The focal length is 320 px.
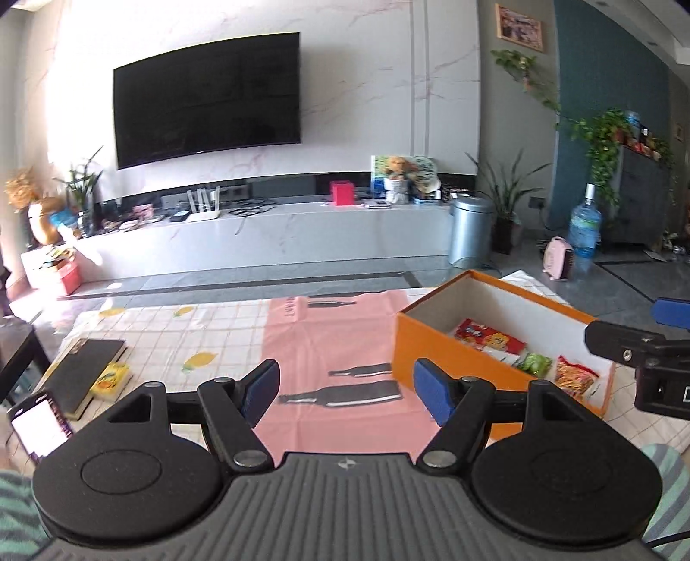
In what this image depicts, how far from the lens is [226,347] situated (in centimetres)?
52.4

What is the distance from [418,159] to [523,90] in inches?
40.39

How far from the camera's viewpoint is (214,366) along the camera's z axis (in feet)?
1.574

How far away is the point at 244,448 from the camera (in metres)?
0.063

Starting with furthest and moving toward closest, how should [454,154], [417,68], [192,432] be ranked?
[454,154]
[417,68]
[192,432]

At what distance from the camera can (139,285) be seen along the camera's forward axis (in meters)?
1.638

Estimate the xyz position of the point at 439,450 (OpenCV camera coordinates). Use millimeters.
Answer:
(21, 36, 63)

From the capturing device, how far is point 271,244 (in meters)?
1.781

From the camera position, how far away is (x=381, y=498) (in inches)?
1.91

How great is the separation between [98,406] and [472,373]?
21.44 inches

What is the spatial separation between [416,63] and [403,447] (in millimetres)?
2050

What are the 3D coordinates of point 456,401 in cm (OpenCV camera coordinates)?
(3.7, 3.8, 9.8)

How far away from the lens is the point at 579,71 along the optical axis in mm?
1616

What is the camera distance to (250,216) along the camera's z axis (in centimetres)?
170.5

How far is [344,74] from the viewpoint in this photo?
5.243 ft

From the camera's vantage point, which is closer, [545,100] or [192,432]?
[192,432]

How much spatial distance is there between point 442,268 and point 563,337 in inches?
54.61

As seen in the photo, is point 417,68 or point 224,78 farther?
point 417,68

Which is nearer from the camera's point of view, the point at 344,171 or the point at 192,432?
the point at 192,432

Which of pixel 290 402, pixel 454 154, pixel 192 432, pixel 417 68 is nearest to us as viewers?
pixel 192 432

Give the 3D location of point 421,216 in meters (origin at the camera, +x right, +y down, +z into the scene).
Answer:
(0.440, -0.421, 1.828)

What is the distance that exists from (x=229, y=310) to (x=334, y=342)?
24.2 centimetres

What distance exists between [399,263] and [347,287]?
0.421 m
